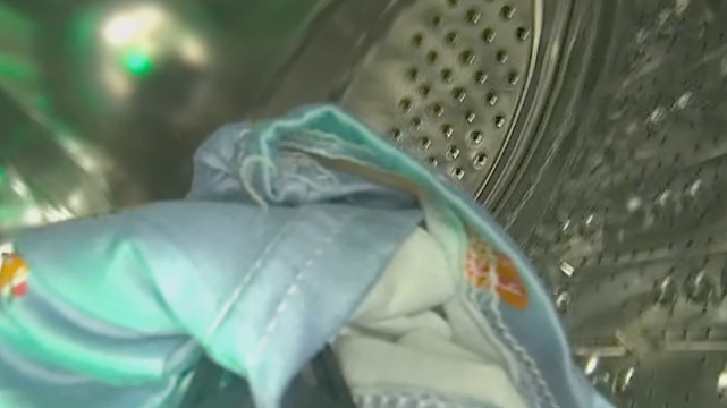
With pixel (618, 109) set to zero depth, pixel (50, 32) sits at -9.1 cm.
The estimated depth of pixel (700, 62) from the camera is 29.5 cm.
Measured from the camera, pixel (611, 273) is 31.5 cm away.
